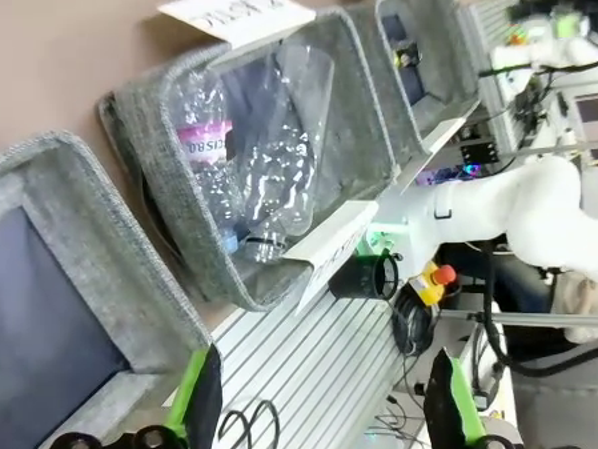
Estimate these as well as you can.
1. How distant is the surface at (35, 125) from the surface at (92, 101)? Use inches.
2.2in
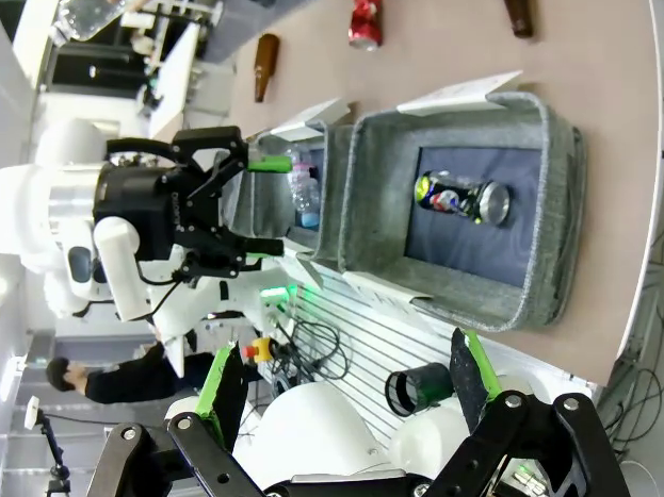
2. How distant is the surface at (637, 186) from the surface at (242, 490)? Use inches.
15.8in
